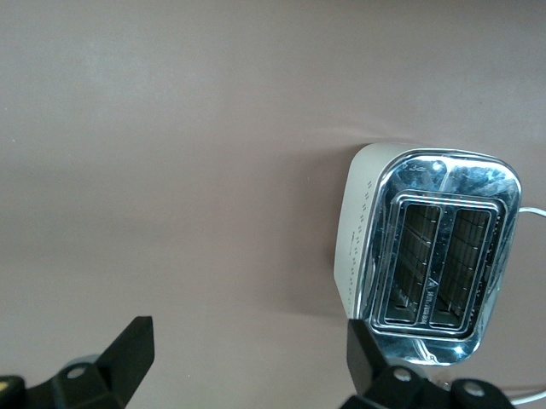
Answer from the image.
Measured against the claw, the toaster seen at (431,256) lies right.
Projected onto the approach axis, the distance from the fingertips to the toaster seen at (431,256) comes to 7.4 inches.
